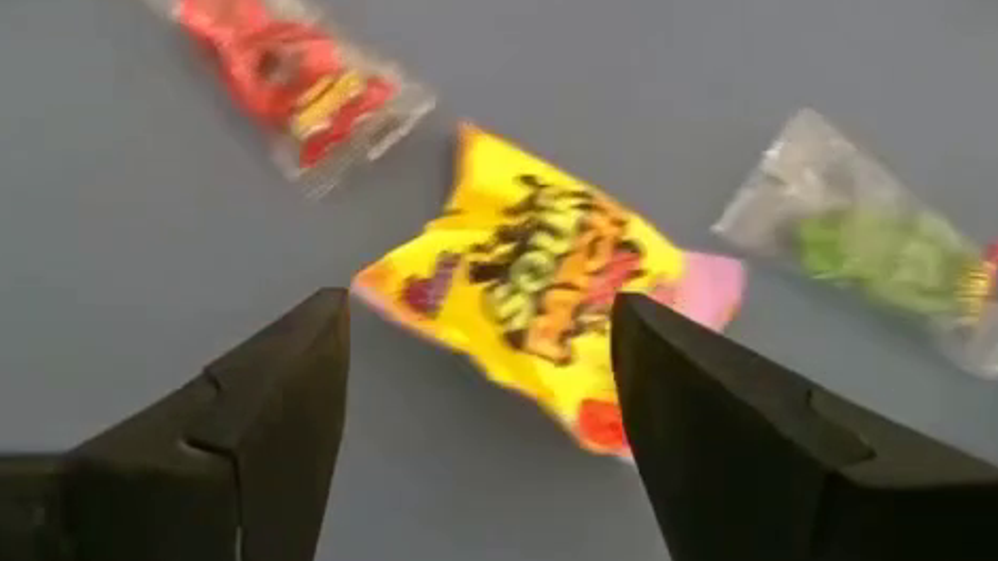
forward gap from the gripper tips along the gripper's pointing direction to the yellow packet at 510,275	1 inch.
